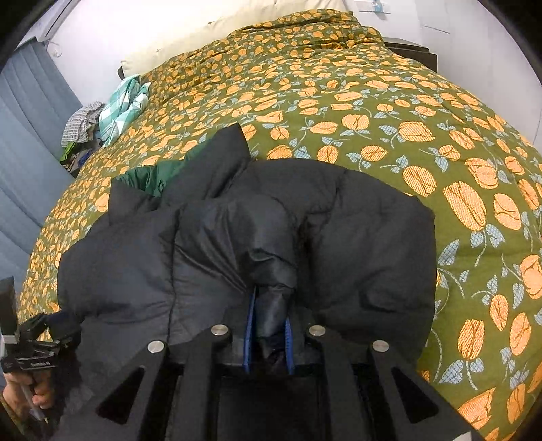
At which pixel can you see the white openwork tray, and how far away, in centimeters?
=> No white openwork tray visible.
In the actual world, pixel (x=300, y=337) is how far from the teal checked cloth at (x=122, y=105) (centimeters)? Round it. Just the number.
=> 151
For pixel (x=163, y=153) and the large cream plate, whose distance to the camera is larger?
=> No large cream plate visible.
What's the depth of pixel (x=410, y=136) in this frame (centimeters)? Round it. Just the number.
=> 18
